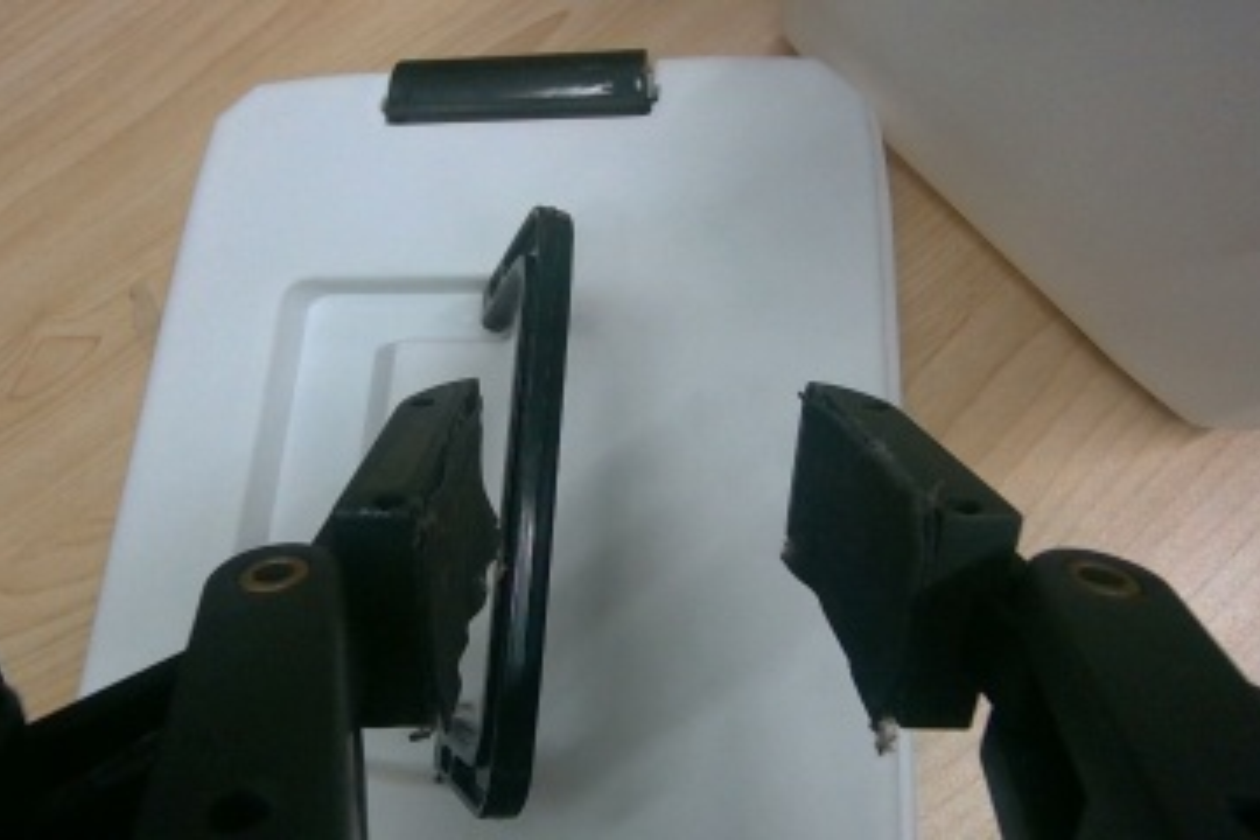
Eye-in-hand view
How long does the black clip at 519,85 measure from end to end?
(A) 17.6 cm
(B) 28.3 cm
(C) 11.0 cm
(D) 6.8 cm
D

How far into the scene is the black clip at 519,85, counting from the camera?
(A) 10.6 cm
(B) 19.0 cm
B

